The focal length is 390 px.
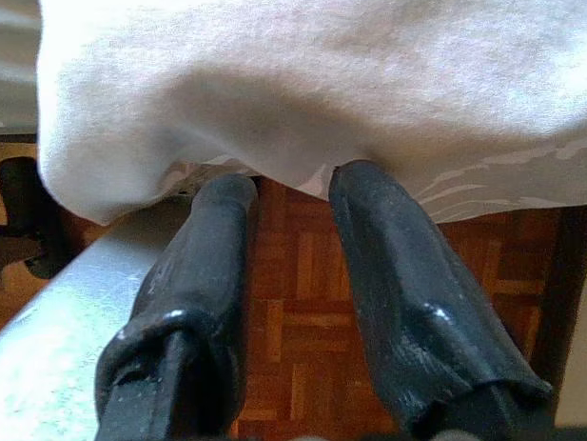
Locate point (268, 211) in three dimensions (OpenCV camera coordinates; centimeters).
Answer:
(-4.2, -1.5, 64.6)

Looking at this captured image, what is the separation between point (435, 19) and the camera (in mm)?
76

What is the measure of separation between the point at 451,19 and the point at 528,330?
79.4cm

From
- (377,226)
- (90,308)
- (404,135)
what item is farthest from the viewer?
(90,308)

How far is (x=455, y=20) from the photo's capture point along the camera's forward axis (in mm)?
73

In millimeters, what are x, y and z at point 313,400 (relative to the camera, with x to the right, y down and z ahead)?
(38, 342, 738)

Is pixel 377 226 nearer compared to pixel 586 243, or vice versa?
pixel 377 226

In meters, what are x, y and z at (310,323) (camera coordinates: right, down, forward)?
(0.031, 0.185, 0.700)

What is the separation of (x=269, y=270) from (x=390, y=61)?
2.001 feet

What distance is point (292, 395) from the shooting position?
736 millimetres

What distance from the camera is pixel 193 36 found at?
73mm

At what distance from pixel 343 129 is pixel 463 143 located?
2.8cm

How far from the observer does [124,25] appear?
7.3 centimetres

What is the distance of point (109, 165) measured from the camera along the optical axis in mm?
101

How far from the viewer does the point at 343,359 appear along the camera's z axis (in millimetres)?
717

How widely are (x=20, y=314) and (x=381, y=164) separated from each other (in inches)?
4.67

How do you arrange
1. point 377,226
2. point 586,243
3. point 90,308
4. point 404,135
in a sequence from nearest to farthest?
point 377,226, point 404,135, point 90,308, point 586,243

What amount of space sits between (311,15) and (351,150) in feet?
0.11

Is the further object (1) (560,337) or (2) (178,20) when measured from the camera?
(1) (560,337)

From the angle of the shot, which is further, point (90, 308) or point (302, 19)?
point (90, 308)

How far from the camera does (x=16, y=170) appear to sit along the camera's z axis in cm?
57.5

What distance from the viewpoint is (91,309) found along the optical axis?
0.389ft

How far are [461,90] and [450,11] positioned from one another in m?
0.02
